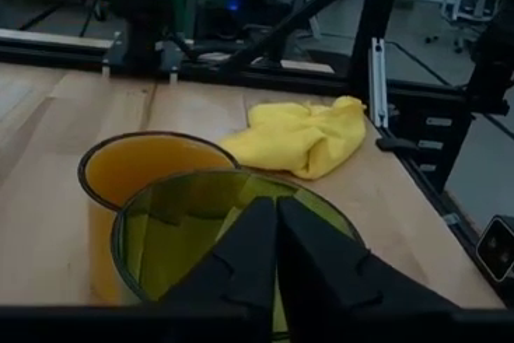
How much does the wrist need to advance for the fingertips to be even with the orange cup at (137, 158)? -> 233 millimeters
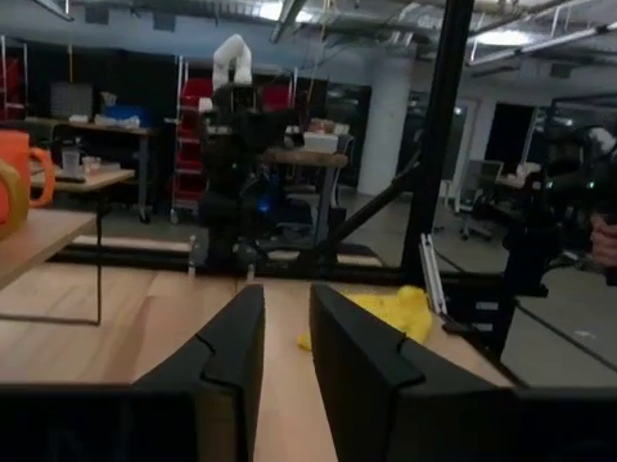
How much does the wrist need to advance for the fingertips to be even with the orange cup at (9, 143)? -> 338 millimeters
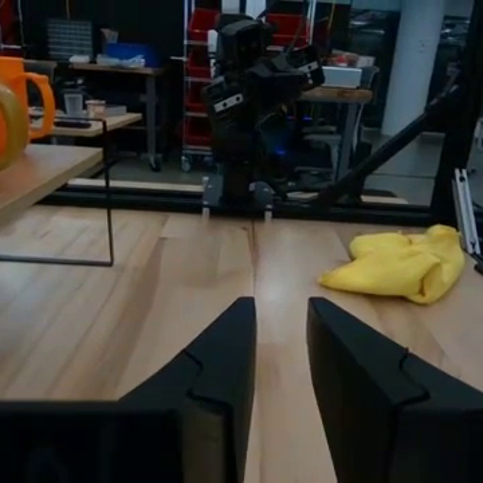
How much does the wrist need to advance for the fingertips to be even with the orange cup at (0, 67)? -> 346 millimeters
